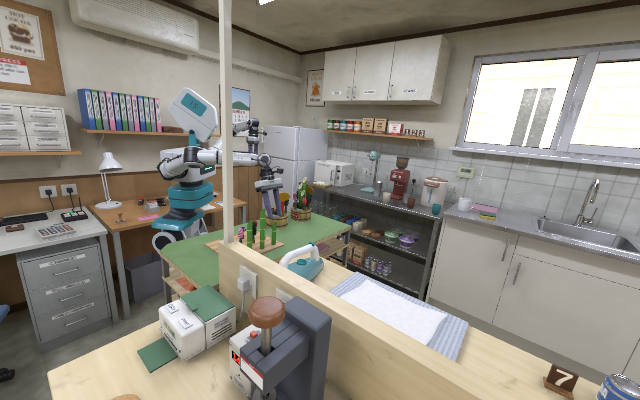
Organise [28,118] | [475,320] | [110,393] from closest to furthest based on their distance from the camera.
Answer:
[110,393] → [28,118] → [475,320]

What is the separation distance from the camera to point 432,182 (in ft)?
7.195

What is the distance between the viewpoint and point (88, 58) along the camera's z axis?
1854 mm

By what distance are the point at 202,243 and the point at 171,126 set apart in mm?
1674

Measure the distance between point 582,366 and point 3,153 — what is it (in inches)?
150.44

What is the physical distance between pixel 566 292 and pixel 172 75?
340.1 centimetres

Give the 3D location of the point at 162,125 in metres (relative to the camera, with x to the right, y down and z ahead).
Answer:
(-1.426, -0.674, 2.316)

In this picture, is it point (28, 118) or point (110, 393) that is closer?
point (110, 393)

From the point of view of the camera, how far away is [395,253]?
9.688 feet

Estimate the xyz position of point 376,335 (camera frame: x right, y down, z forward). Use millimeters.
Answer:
(115, 276, 522)

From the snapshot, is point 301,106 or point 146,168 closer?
point 146,168

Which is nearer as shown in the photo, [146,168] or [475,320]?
[475,320]

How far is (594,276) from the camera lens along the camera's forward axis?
5.003 ft

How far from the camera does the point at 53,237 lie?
1487 mm

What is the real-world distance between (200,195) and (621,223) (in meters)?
2.873

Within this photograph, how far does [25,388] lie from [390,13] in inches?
133.22

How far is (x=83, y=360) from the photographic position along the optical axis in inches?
24.90

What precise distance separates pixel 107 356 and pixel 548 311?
2311 mm

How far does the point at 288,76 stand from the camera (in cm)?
320.8

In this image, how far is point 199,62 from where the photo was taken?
2.436 m

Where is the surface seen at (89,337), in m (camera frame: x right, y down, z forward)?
(-1.528, 0.911, 1.696)

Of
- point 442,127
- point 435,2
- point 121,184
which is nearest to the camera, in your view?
point 435,2

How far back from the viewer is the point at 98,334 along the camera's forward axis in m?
1.724
